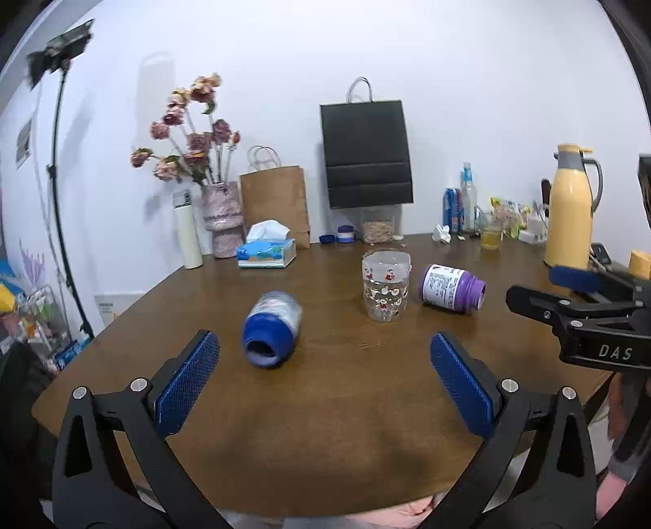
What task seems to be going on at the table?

Robot arms handling tabletop objects

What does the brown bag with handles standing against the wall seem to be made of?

Paper

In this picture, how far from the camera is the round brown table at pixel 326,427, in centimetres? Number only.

18.2

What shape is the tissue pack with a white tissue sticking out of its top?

It is a rectangular box shape.

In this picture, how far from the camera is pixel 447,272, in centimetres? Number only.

33.7

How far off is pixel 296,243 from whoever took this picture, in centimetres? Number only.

77.1

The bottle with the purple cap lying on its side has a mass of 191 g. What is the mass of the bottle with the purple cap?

191 g

